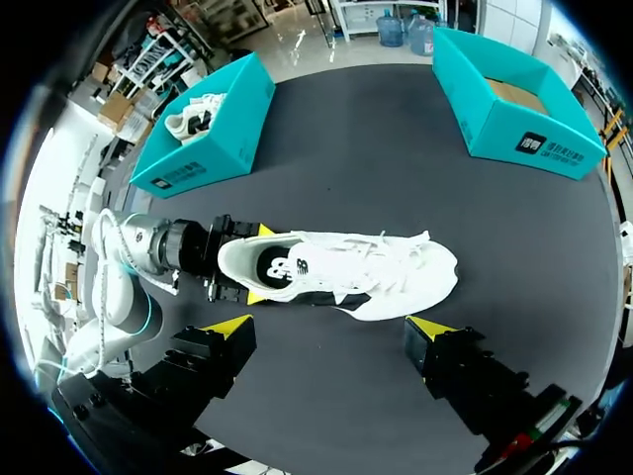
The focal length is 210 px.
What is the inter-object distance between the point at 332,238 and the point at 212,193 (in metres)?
0.347

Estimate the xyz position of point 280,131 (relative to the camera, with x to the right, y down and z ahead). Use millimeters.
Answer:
(-107, -243, 393)

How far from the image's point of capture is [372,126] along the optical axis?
13.42 inches

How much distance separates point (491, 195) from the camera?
0.857 ft

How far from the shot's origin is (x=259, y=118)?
39.2 cm

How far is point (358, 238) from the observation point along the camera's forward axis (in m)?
0.211

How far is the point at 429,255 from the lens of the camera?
0.209 metres

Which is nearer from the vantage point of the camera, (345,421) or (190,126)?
(345,421)

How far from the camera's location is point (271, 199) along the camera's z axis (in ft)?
1.175

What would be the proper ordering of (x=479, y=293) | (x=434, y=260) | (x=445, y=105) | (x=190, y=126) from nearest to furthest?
(x=434, y=260) < (x=479, y=293) < (x=445, y=105) < (x=190, y=126)

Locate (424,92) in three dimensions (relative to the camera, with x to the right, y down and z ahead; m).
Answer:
(0.207, -0.330, 0.330)

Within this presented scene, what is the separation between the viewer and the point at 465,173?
280mm

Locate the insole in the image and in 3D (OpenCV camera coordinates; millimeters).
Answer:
(277,268), at (-73, 35, 281)

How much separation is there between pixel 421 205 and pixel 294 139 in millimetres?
275

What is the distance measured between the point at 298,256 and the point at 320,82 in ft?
1.493

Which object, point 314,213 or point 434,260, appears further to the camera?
point 314,213

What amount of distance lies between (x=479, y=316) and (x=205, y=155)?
20.85 inches

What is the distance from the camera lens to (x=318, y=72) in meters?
0.421
